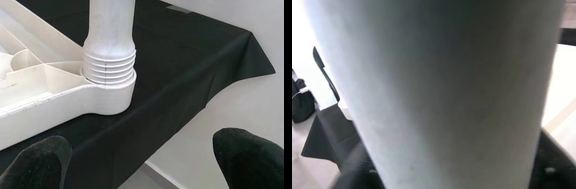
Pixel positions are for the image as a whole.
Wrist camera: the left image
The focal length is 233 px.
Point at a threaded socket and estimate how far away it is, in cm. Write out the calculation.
Position in the image: (109, 72)
Endpoints: (83, 69), (132, 67)
Apparent size = sqrt((132 - 83)^2 + (69 - 67)^2) = 49 px
Real size ≈ 4.9 cm
Distance = focal length * real size / apparent size = 233 * 4.9 / 49 = 23.3 cm
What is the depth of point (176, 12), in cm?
57.8
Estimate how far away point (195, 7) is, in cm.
61.0
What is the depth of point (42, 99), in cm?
20.3
